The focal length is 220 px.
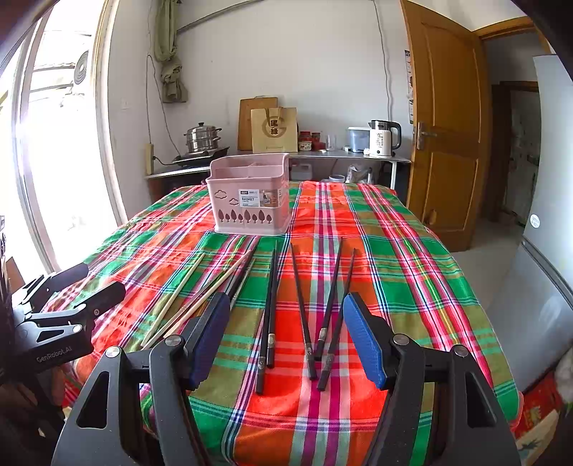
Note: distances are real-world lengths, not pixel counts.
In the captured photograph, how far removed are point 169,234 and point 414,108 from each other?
4.753ft

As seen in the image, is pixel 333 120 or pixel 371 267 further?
pixel 333 120

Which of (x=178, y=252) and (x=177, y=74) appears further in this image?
(x=177, y=74)

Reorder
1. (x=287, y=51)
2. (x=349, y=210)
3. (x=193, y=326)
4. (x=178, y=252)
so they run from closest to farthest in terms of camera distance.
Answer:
1. (x=193, y=326)
2. (x=178, y=252)
3. (x=349, y=210)
4. (x=287, y=51)

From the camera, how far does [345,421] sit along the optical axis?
126 millimetres

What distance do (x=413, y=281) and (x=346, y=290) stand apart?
0.103 metres

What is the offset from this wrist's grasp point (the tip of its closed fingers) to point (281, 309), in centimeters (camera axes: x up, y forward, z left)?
(-4.3, 11.9, 0.5)

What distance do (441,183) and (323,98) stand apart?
1.082 meters

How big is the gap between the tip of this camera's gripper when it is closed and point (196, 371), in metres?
0.074

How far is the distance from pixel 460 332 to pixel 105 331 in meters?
0.433

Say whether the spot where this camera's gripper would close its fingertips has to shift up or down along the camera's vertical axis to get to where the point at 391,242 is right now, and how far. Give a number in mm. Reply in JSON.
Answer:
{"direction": "up", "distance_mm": 34}

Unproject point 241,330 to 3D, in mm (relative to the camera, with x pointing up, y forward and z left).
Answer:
(-97, 222, 46)

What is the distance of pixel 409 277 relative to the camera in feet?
0.905

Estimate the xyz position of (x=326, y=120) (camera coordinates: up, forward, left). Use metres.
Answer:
(0.928, 1.511, -0.326)

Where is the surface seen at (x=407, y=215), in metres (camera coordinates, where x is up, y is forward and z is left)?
(0.057, 0.452, -0.285)

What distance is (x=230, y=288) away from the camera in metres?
0.284

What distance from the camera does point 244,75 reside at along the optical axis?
1.393 metres

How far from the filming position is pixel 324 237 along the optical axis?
1.260 ft

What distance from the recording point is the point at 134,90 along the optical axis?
101.7 cm

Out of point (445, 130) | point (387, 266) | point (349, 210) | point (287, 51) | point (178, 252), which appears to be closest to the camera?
point (387, 266)

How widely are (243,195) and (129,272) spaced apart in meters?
0.248

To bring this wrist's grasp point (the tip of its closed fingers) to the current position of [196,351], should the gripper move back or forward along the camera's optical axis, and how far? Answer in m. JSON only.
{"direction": "back", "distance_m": 0.060}

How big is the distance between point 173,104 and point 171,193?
55.65 inches

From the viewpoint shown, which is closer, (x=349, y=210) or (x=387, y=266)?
(x=387, y=266)

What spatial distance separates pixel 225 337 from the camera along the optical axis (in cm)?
21.4

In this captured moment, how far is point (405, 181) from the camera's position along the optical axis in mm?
1274

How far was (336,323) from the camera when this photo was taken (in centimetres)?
22.2
